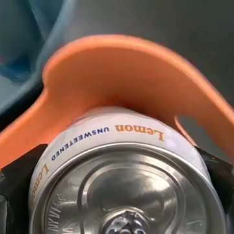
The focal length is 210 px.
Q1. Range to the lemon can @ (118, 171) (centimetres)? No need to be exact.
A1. 7 cm

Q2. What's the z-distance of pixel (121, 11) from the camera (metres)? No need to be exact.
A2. 0.22 m

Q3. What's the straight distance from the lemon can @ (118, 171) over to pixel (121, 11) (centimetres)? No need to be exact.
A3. 20 cm

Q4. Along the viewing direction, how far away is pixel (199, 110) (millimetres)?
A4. 109 mm

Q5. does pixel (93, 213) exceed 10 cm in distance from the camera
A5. No

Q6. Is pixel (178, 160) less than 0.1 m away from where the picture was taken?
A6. Yes

